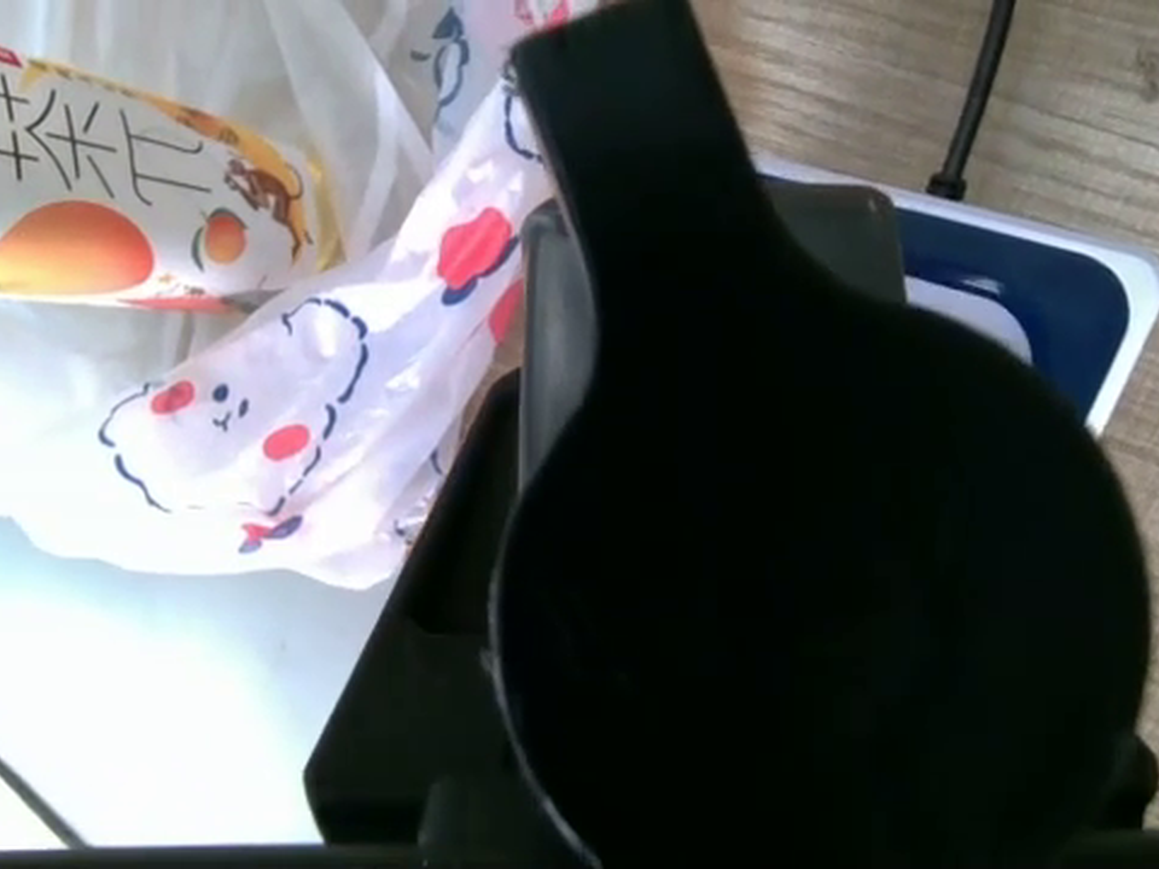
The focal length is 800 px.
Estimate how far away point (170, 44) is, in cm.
31.1
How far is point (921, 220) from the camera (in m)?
0.16
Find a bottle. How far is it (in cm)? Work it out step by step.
Pixel: (35, 182)
Opposite edges: (66, 300), (90, 76)
Size in pixels = √((90 − 66)² + (300 − 76)²) = 225 px
True size ≈ 6.2 cm
Depth = focal length × true size / size in pixels = 800 × 6.2 / 225 = 22.0 cm
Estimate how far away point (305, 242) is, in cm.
27.8
